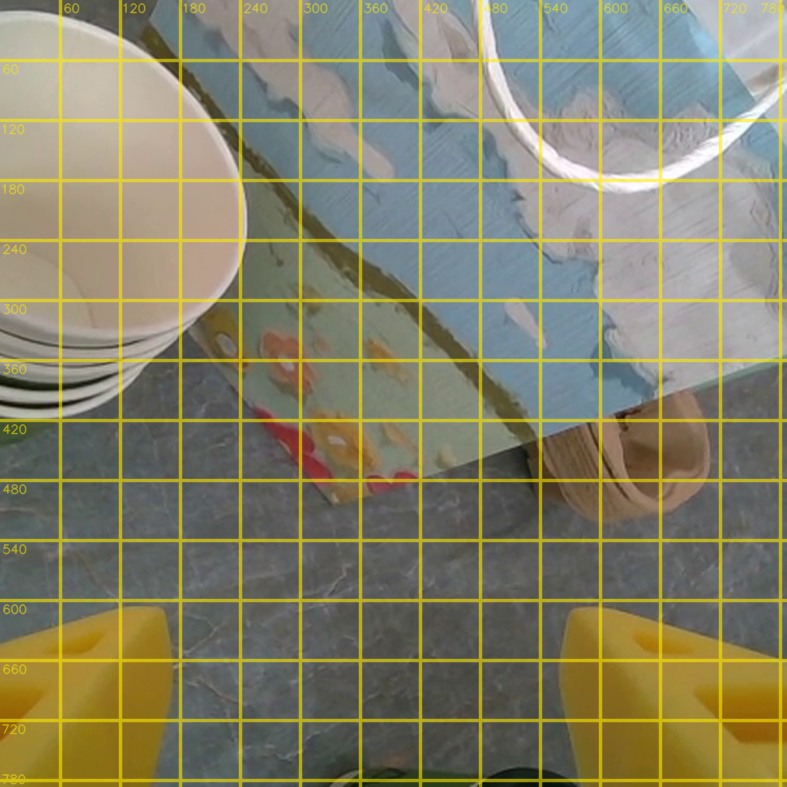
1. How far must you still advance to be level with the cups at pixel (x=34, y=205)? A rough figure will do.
approx. 0.17 meters
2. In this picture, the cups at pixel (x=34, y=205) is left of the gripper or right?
left
